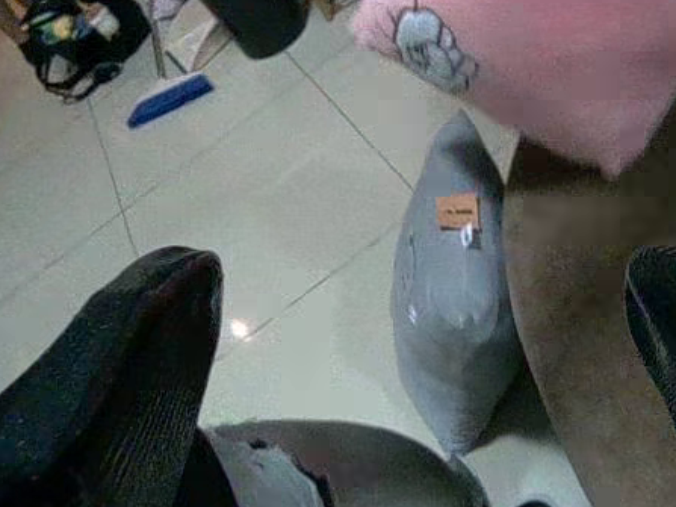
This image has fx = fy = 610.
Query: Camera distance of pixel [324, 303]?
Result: 112 centimeters
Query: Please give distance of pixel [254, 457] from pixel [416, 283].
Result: 37 centimeters
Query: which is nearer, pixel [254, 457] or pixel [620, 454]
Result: Pixel [254, 457]
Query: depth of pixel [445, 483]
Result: 47 centimeters
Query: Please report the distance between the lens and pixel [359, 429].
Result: 41 centimeters
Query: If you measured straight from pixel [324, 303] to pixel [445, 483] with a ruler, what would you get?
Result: 66 centimeters
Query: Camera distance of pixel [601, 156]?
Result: 48 centimeters
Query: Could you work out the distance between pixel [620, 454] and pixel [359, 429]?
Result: 19 centimeters
